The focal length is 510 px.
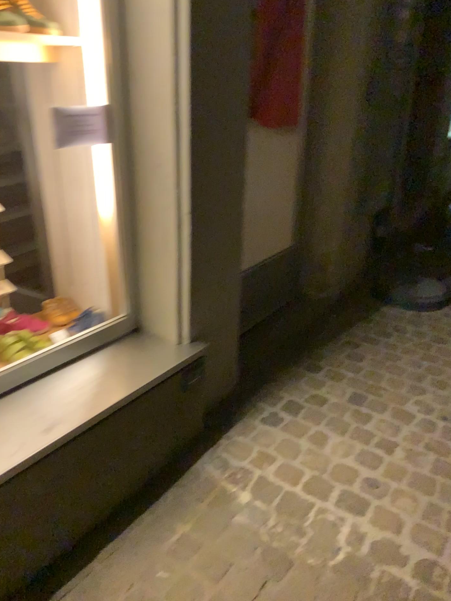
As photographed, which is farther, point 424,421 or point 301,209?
point 301,209

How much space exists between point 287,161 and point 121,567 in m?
2.12

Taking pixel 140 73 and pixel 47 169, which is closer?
pixel 140 73

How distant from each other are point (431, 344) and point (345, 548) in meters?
1.36

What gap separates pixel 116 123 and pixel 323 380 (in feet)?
4.70

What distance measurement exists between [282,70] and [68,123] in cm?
76

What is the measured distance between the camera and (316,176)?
285 centimetres

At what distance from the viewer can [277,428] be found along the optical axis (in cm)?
204

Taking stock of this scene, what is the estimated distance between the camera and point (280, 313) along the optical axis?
2976mm

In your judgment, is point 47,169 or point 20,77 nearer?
point 20,77

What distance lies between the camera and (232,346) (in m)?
2.15

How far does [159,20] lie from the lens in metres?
1.55

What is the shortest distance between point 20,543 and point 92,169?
127cm

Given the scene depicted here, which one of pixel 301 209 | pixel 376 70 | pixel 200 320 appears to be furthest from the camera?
pixel 301 209

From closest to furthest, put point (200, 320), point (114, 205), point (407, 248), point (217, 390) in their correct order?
point (114, 205) < point (200, 320) < point (217, 390) < point (407, 248)

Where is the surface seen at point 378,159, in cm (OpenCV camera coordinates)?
(87, -80, 287)

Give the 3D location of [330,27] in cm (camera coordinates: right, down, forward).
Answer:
(54, -141, 260)

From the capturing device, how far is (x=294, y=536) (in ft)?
5.20

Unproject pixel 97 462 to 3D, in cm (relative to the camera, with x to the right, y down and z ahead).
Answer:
(-39, 49, 155)

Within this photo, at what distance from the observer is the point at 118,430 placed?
1.60 m

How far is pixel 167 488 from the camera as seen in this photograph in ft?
5.76

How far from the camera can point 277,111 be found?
1.82 m

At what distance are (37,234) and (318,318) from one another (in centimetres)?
161
